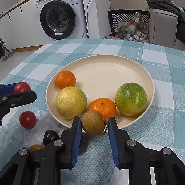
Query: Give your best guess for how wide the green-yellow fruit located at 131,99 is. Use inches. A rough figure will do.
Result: It's about 2 in across.
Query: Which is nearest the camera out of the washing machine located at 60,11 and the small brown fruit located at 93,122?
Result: The small brown fruit, by the look of it.
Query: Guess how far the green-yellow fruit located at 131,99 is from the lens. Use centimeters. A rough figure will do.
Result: About 15 cm from the camera.
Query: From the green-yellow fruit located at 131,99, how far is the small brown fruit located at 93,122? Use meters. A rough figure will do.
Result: It's about 0.07 m.
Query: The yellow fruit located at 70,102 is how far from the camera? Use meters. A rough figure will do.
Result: The yellow fruit located at 70,102 sits about 0.16 m away.
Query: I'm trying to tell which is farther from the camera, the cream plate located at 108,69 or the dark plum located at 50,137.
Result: The cream plate is the farther one.
